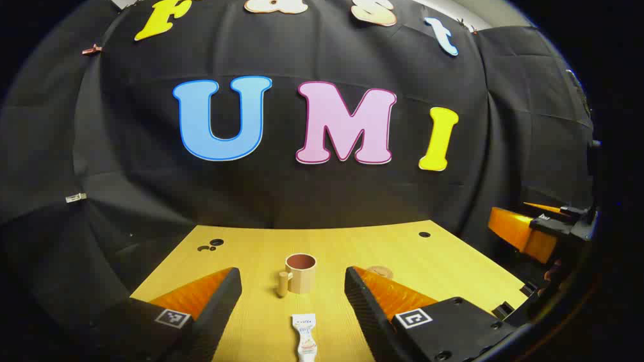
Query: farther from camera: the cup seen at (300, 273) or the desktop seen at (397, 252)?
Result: It's the desktop.
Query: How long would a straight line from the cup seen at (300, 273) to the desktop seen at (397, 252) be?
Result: About 39.6cm.
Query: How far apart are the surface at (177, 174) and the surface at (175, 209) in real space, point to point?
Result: roughly 17.5cm
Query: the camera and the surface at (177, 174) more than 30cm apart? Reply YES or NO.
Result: YES
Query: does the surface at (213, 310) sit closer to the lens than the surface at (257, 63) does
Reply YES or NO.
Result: YES
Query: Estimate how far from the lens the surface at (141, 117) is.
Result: 49.6cm.
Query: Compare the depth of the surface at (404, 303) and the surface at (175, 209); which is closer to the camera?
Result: The surface at (404, 303) is closer to the camera.
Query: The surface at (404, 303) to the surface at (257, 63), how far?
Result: Looks like 72.7cm.
